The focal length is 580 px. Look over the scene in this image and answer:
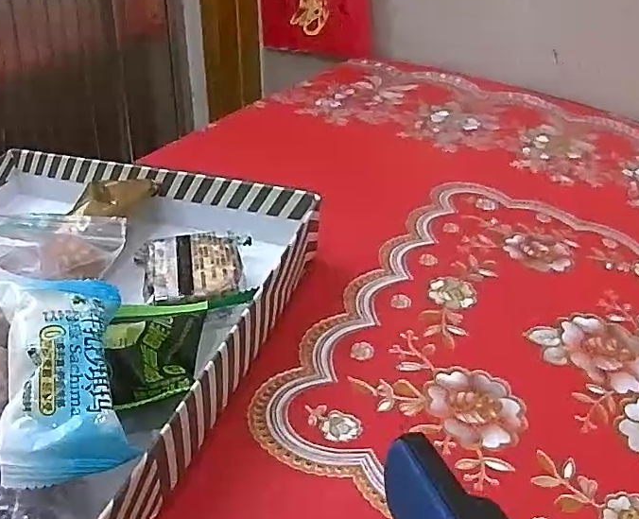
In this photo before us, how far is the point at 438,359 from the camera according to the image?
268 mm

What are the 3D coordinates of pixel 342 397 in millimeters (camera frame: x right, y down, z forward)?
(11, 59, 246)

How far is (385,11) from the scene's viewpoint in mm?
695

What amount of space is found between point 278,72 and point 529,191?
498 millimetres

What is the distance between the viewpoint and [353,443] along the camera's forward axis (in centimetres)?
22.5

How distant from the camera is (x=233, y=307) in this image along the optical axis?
0.279 metres

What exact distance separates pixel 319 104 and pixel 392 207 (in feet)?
0.687

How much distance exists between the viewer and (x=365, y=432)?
0.230 metres

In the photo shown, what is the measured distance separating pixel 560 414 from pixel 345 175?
241 mm

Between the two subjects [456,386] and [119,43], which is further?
[119,43]

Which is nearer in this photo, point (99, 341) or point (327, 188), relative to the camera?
point (99, 341)

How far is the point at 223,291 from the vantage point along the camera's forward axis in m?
0.265

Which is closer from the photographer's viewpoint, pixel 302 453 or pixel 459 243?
pixel 302 453

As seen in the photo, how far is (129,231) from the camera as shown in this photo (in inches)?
13.09

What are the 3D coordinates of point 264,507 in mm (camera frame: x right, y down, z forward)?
(-17, 90, 198)

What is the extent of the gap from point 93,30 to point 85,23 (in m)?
0.016

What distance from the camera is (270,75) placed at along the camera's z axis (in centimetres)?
82.3

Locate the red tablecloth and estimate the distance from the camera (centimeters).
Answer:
(577, 380), 26.0 centimeters
